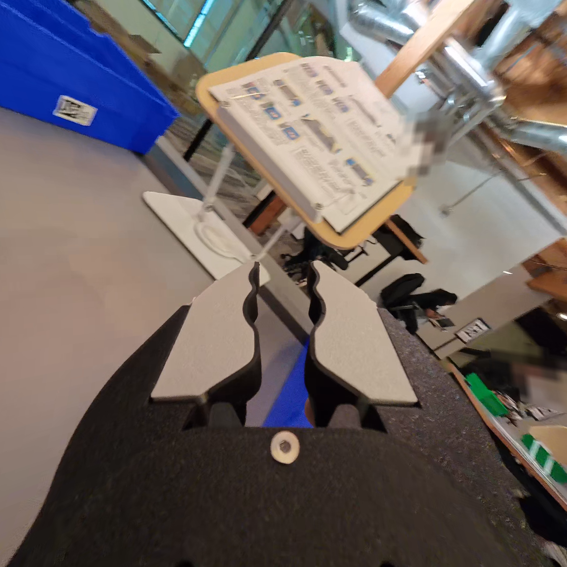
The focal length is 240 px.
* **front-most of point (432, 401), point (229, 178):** Point (432, 401).
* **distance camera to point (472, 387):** 1.99 metres.
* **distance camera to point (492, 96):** 2.20 metres.
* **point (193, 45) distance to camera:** 4.85 metres.
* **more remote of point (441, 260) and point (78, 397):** Point (441, 260).
